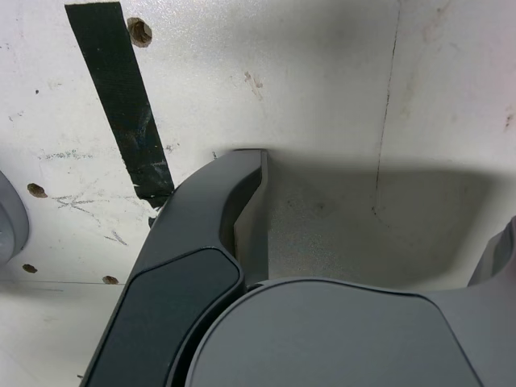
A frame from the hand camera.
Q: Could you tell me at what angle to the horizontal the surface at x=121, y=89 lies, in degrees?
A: 1
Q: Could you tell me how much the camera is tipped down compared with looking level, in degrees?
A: 54
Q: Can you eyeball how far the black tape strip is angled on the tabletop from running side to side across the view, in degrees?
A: 84
